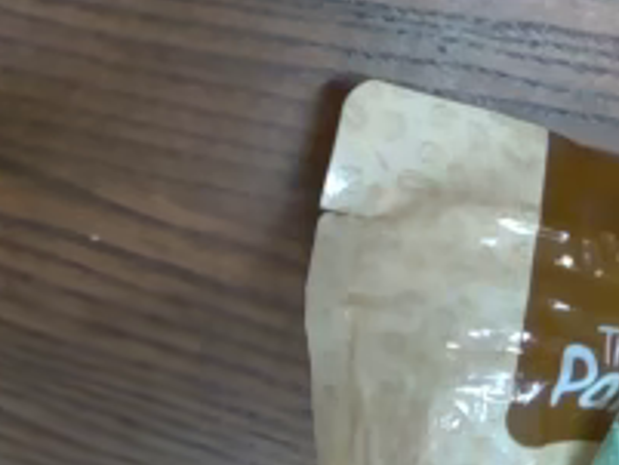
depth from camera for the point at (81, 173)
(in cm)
Maybe 22 cm.
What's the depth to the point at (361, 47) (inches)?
It's roughly 9 in from the lens.
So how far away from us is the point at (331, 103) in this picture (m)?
The depth is 0.22 m.
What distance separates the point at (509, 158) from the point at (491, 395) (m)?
I get 0.05 m.
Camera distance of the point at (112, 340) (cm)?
The point at (112, 340) sits about 23 cm away.
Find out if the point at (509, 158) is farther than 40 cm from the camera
No
